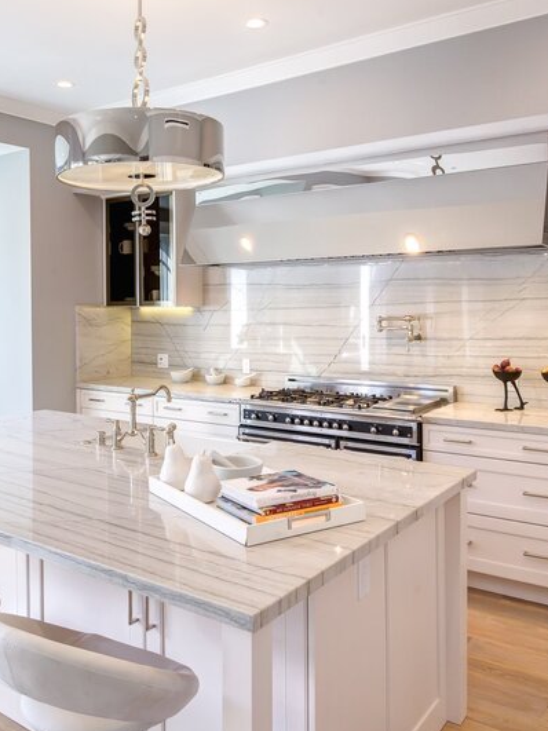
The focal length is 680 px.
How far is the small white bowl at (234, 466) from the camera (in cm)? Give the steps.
Edges: (212, 464), (263, 466)
Physical size ≈ 15.9 cm
Size in the image = √((263 - 212)² + (466 - 464)²) = 51 px
Depth = focal length × physical size / size in the image = 680 × 15.9 / 51 = 212.0 cm
